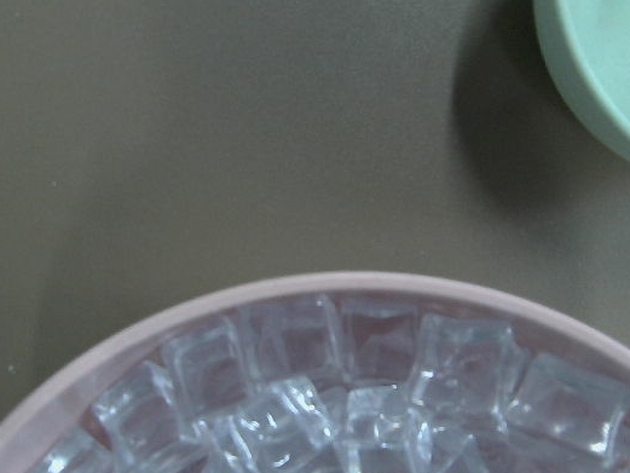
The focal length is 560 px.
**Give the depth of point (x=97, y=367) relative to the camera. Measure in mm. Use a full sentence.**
Point (x=97, y=367) lies at roughly 112 mm from the camera.

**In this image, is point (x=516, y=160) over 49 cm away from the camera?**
No

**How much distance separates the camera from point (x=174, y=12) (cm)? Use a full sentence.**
From where the picture was taken, point (x=174, y=12) is about 20.4 cm away.

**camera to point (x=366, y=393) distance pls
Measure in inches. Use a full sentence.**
The camera is separated from point (x=366, y=393) by 5.8 in.

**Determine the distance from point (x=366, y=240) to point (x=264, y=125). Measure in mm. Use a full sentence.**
As the crow flies, point (x=366, y=240) to point (x=264, y=125) is 57 mm.

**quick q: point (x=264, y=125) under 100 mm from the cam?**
No

